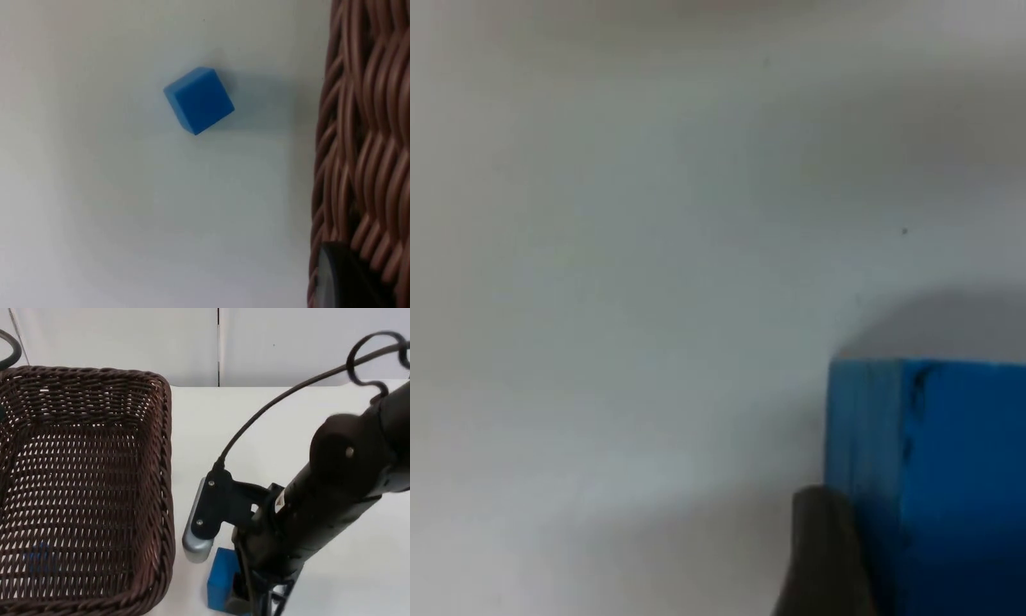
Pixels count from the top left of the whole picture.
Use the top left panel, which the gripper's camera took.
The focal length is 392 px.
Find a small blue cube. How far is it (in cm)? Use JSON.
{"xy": [199, 100], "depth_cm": 23.7}
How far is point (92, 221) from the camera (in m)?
0.26
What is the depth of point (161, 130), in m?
0.26
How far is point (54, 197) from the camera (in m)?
0.25
